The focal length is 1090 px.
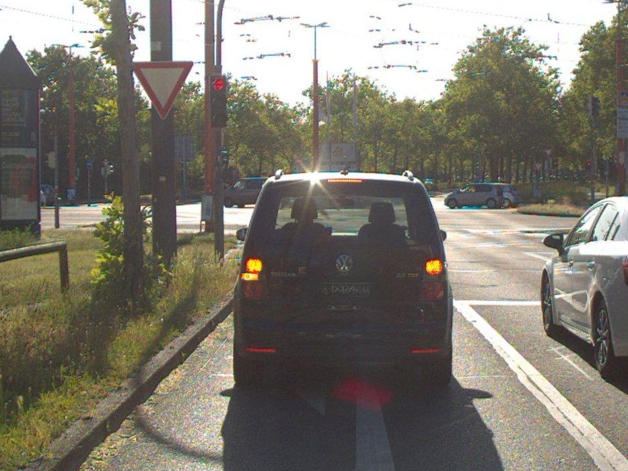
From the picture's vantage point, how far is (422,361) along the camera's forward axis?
8542 mm

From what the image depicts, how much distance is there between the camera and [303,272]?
8018 millimetres

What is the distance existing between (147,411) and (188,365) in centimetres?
196

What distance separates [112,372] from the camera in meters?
8.29

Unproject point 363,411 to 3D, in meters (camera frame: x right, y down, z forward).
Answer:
(0.35, 1.16, 7.59)

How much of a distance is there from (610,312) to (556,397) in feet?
4.38

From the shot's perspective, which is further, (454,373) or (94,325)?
(94,325)

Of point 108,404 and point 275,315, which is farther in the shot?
point 275,315

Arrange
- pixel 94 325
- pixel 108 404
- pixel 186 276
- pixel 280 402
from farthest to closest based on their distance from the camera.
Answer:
pixel 186 276, pixel 94 325, pixel 280 402, pixel 108 404

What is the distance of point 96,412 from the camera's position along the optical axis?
6.73 metres

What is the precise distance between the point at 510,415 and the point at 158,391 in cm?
263

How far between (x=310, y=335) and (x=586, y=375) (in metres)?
2.55

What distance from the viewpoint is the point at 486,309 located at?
13.8 metres

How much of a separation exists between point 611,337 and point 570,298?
1712 millimetres

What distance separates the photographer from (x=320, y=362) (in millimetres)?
8236

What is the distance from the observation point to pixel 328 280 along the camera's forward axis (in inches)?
318

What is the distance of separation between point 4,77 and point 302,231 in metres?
22.1

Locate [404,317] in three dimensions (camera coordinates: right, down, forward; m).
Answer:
(0.66, 0.57, 8.01)

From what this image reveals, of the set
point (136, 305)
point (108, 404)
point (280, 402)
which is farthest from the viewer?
point (136, 305)

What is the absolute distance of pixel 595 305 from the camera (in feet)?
30.9

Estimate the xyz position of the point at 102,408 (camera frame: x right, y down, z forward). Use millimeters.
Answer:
(-1326, 1035, 6945)

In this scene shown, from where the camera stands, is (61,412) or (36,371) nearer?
(61,412)

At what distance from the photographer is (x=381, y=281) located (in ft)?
26.5
